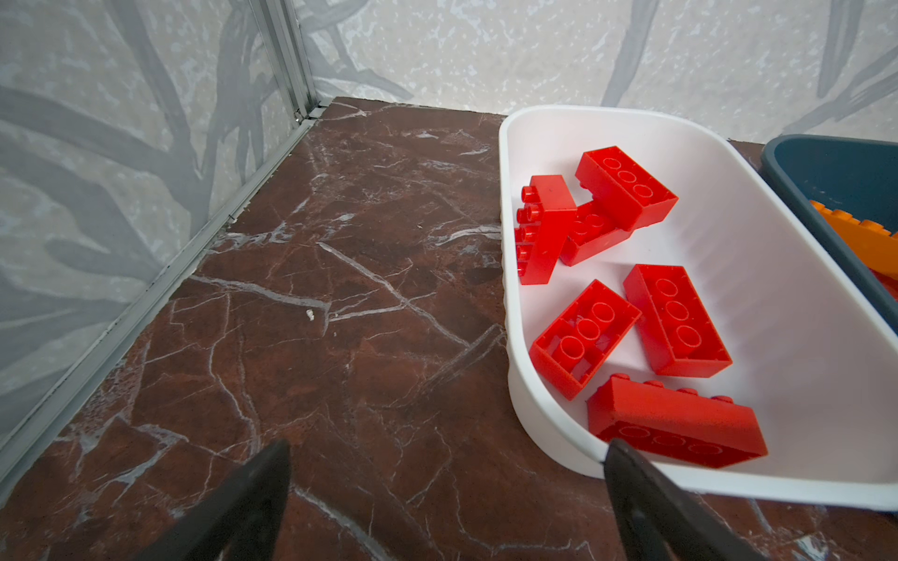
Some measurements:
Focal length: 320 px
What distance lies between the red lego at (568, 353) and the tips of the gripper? Around 11.0 cm, I'd say.
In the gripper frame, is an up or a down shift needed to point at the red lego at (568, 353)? It's down.
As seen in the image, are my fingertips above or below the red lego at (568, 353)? The fingertips appear below the red lego at (568, 353) in the image.
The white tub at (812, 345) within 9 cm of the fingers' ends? No.
